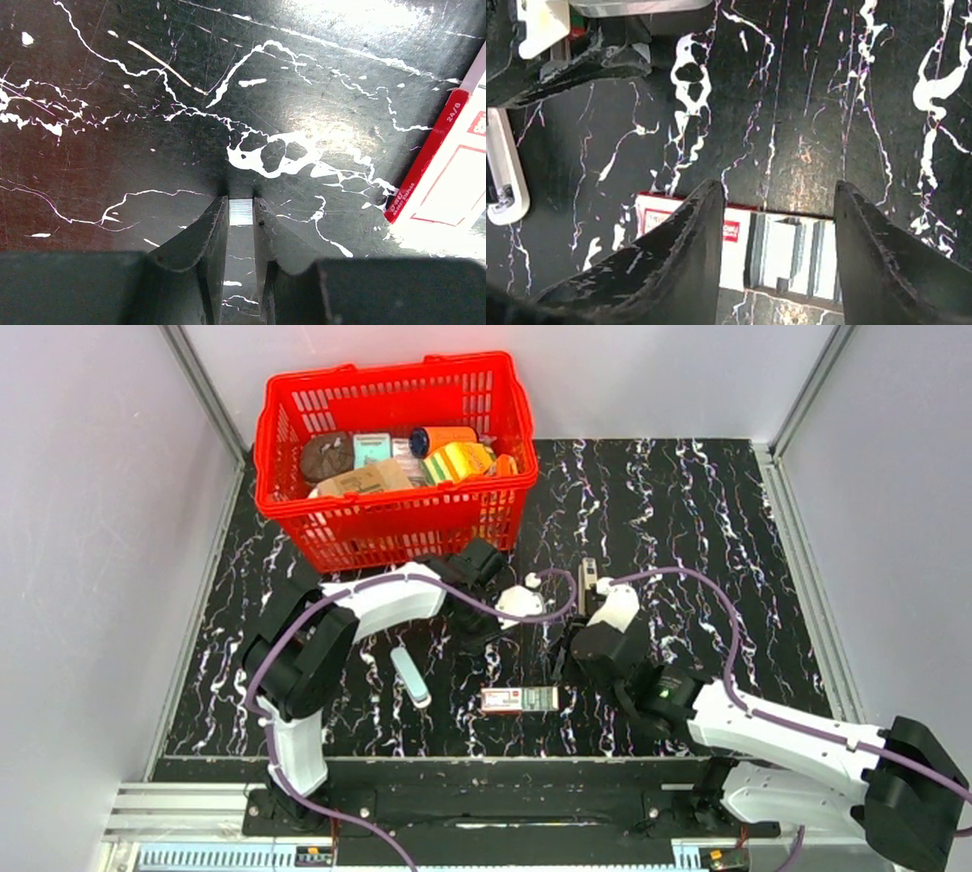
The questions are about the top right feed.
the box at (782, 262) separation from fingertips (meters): 0.112
